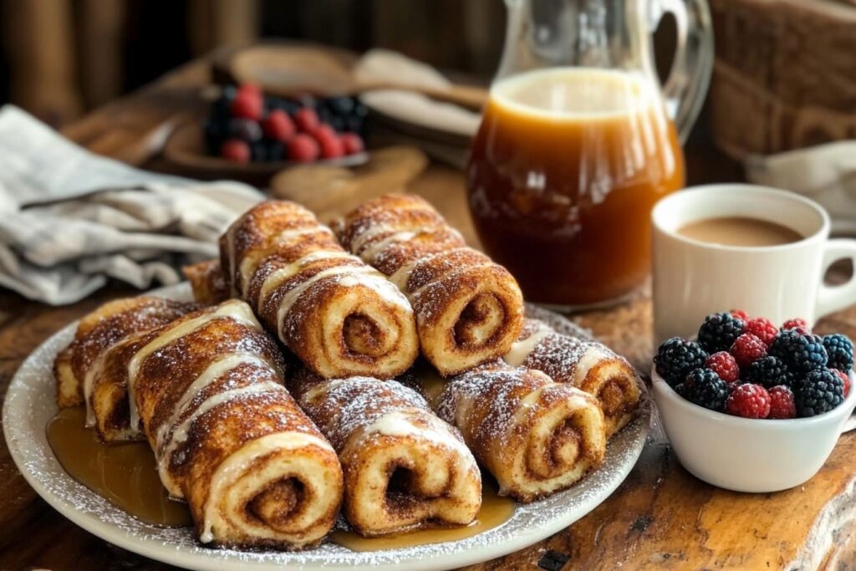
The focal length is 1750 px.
What depth would a depth sensor at the camera report for the wooden utensil at pixel [322, 73] in feet? Round it.
=> 5 ft
Please report the distance between the lens and the dark bowl with berries at pixel [268, 135]. Report lengths in feet. Round it.
=> 5 ft
